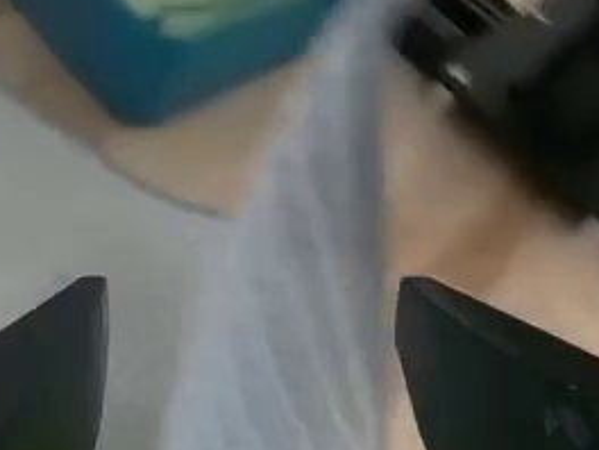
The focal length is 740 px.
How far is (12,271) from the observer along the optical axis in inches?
10.58

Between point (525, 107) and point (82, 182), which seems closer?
point (82, 182)

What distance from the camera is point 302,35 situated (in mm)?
376

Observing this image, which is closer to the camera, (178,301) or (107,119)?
(178,301)

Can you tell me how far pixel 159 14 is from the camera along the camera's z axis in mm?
287

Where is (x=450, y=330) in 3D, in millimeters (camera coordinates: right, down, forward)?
(18, 12, 93)

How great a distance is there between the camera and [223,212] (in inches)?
12.87

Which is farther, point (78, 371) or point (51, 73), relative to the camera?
point (51, 73)

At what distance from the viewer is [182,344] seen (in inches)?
11.16

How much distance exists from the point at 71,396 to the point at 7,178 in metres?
0.231

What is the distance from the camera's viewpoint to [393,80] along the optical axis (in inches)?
16.91

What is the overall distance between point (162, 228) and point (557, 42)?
27.8 centimetres

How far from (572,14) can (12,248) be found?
0.378 meters

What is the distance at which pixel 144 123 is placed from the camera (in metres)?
0.330

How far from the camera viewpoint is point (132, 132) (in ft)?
1.082

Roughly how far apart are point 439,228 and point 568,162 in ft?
0.283

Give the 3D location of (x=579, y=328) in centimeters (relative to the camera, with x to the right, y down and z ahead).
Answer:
(13.1, 4.8, 37.8)

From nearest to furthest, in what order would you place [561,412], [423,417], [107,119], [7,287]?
[561,412], [423,417], [7,287], [107,119]

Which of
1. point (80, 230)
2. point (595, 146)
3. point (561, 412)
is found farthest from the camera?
point (595, 146)

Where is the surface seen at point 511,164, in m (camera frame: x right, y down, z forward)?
(0.115, -0.034, 0.428)

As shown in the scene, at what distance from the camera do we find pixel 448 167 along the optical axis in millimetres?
406

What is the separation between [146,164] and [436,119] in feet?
0.585

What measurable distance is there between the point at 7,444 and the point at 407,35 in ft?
1.343
